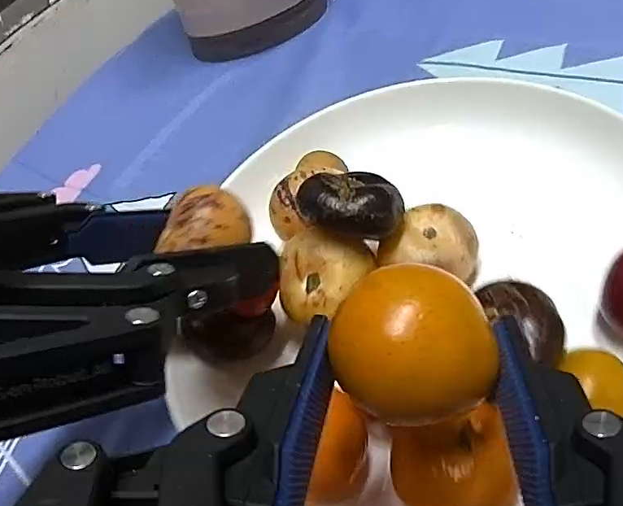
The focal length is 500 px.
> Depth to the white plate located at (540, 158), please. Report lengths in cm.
Approximately 24.7 cm.
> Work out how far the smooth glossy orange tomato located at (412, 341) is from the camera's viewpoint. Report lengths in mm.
It's 99 mm away.
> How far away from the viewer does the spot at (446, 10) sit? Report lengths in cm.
Depth: 40.8 cm.
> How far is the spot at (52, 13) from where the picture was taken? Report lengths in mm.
1171 mm, roughly.
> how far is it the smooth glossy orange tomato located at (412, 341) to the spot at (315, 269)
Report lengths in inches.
Somewhere around 4.3 in.
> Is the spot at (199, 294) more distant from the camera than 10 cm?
yes
